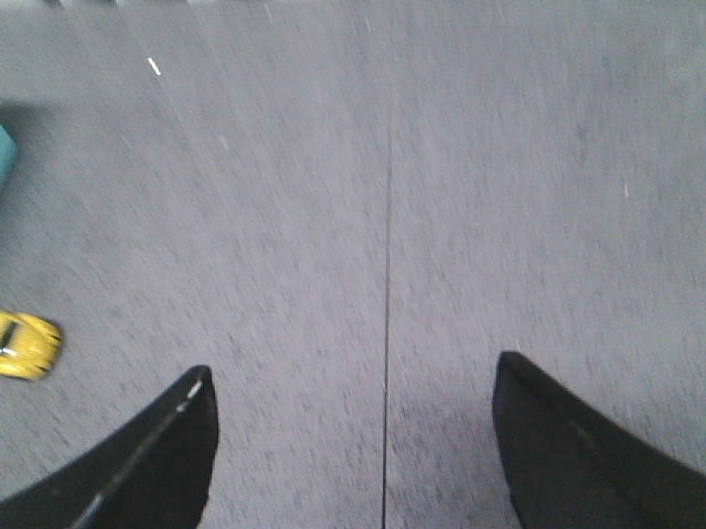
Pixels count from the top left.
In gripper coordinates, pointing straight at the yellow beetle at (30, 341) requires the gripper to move down.
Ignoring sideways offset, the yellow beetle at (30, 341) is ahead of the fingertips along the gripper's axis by 24.8 centimetres.
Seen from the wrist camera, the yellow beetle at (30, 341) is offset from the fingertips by 23.5 centimetres left.
